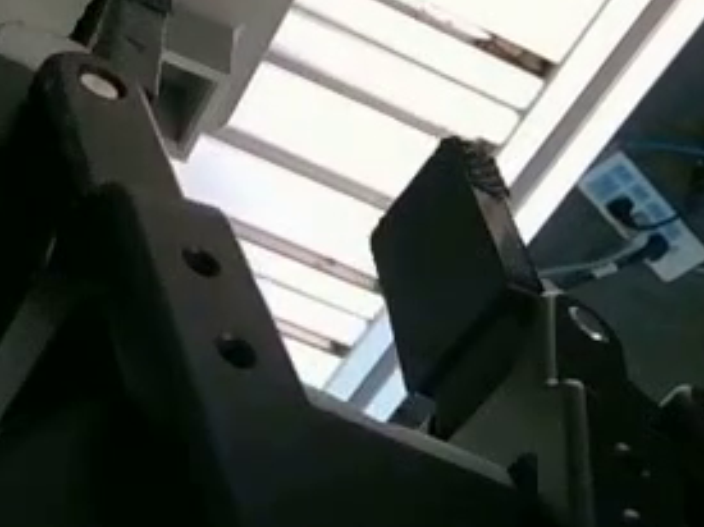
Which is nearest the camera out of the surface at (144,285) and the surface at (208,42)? the surface at (144,285)
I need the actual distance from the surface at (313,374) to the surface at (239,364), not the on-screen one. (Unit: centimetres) roughly 39.8cm
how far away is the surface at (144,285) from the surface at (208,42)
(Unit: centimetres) roughly 27.2cm
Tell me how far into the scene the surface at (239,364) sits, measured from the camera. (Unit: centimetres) roughly 8.3cm
